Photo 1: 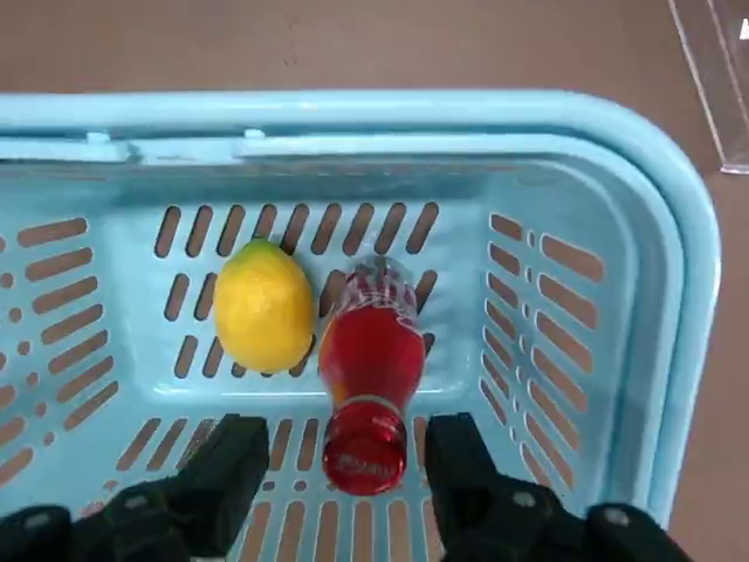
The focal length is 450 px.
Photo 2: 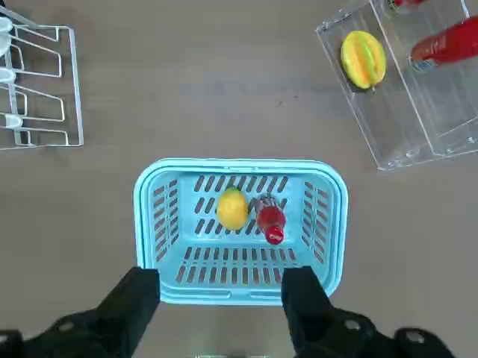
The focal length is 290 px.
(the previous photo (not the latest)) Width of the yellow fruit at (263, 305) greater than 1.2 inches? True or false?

true

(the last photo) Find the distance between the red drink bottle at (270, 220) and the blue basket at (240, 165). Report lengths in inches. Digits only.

4.1

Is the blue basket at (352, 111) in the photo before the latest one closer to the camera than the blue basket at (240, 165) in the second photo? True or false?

true

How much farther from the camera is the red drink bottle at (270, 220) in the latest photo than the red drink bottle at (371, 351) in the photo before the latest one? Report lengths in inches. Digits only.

10.9

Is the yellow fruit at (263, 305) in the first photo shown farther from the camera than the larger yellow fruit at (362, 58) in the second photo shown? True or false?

false

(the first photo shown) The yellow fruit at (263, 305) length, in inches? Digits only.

3.4

